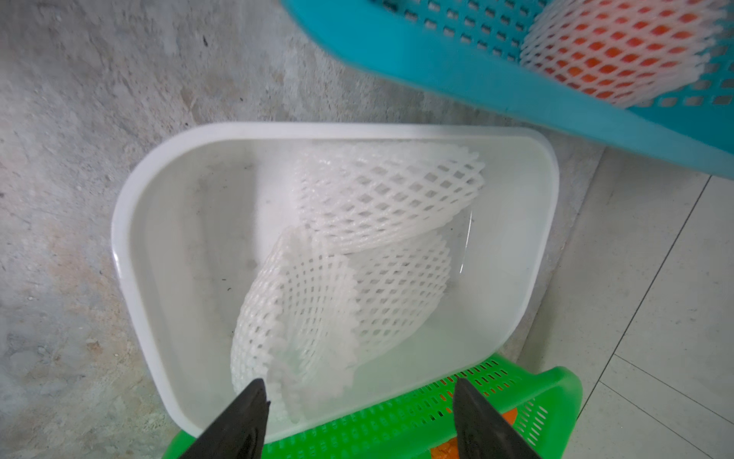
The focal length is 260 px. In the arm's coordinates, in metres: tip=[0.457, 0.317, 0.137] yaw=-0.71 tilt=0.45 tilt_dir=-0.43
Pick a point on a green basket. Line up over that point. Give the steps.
Green basket: pixel (403, 426)
Going straight down, the gripper lands at: (293, 265)
Gap right in the picture ≈ 0.045 m
Gap up in the picture ≈ -0.076 m
Picture right, in the arm's axes = (cos(yaw), sin(yaw)) = (cos(-0.71), sin(-0.71)) = (0.758, -0.652)
Picture up, in the arm's axes = (-sin(yaw), cos(yaw)) = (0.652, 0.758)
Move = gap right × picture right + gap up × picture up = 0.045 × (0.758, -0.652) + (-0.076) × (0.652, 0.758) = (-0.015, -0.087) m
Target = tip + move = (0.457, 0.317) + (-0.015, -0.087) = (0.442, 0.230) m
Distance to move = √((-0.015)² + (-0.087)²) = 0.088 m
Already lined up (within 0.02 m)? 0.088 ≥ 0.02, so no
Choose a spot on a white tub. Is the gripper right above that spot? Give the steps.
White tub: pixel (205, 209)
Going straight down, the gripper lands at: (293, 265)
Gap right in the picture ≈ -0.051 m
Gap up in the picture ≈ 0.044 m
Picture right, in the arm's axes = (cos(yaw), sin(yaw)) = (cos(-0.71), sin(-0.71)) = (0.758, -0.652)
Picture up, in the arm's axes = (-sin(yaw), cos(yaw)) = (0.652, 0.758)
Move = gap right × picture right + gap up × picture up = -0.051 × (0.758, -0.652) + 0.044 × (0.652, 0.758) = (-0.010, 0.067) m
Target = tip + move = (0.457, 0.317) + (-0.010, 0.067) = (0.447, 0.384) m
Distance to move = √((-0.010)² + 0.067²) = 0.068 m
Lined up (within 0.02 m)? 0.068 ≥ 0.02, so no
